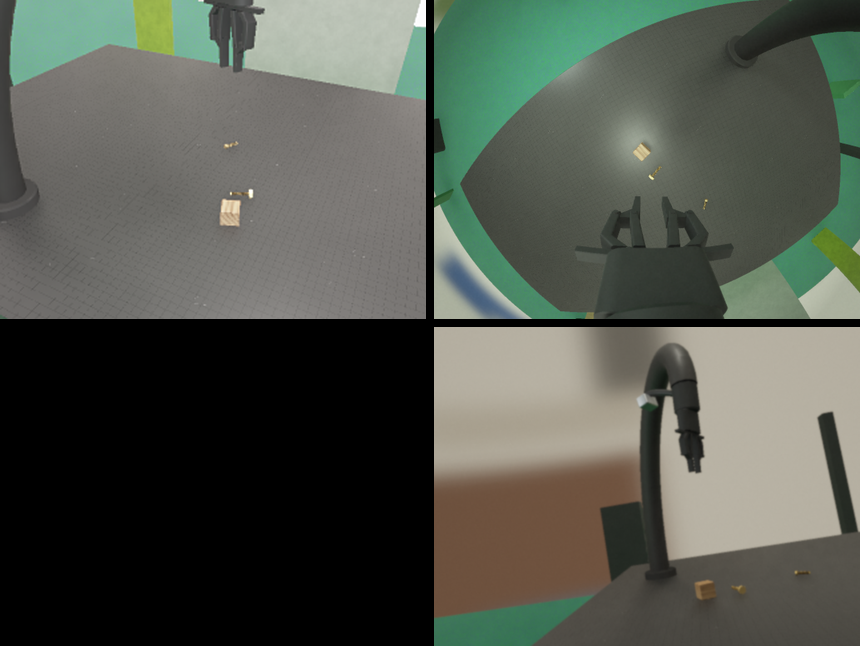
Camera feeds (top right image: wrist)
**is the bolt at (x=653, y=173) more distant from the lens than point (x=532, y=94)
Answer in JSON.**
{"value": false}

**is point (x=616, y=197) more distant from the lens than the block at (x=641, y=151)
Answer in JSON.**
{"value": true}

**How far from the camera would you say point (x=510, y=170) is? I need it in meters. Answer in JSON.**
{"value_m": 0.431}

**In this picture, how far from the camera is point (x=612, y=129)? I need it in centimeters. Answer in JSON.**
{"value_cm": 39.4}

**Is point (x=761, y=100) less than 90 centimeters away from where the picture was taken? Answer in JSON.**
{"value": true}

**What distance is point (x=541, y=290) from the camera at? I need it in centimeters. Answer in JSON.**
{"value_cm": 58.9}

